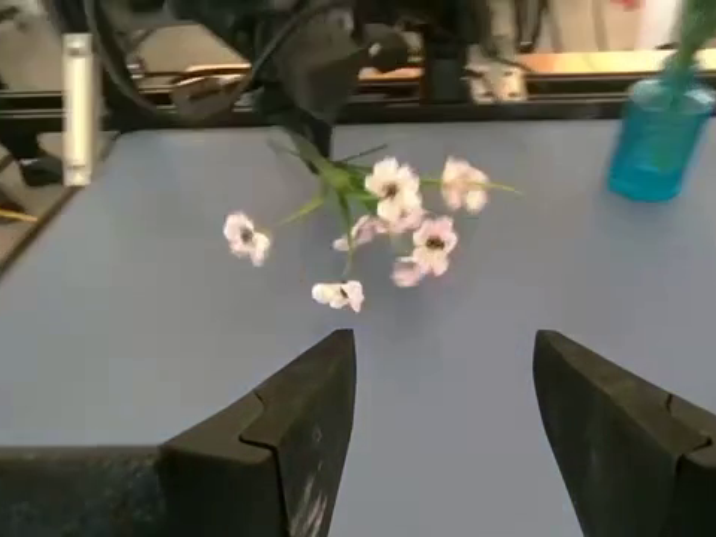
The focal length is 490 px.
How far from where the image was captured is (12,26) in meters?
3.25

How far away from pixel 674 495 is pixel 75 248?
0.47 meters

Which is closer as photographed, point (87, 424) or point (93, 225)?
point (87, 424)

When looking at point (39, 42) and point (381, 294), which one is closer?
point (381, 294)

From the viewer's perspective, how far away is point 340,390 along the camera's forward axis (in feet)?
0.28

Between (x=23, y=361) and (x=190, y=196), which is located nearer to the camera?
(x=23, y=361)

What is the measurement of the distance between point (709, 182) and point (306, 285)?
1.175 ft

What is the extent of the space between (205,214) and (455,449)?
302 mm

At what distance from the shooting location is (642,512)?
0.06 meters

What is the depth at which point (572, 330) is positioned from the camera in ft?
1.01

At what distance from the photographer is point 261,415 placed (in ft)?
0.22

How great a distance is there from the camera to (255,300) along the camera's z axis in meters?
0.36

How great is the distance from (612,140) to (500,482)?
36.1 centimetres

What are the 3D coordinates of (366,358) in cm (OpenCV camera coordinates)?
(0.6, 5.9, 31.3)

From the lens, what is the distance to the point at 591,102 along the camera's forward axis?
19.02 inches

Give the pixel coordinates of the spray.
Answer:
(393, 224)

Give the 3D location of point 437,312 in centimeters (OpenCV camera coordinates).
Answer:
(5.6, 3.1, 33.3)

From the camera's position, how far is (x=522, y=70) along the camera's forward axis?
0.56 m
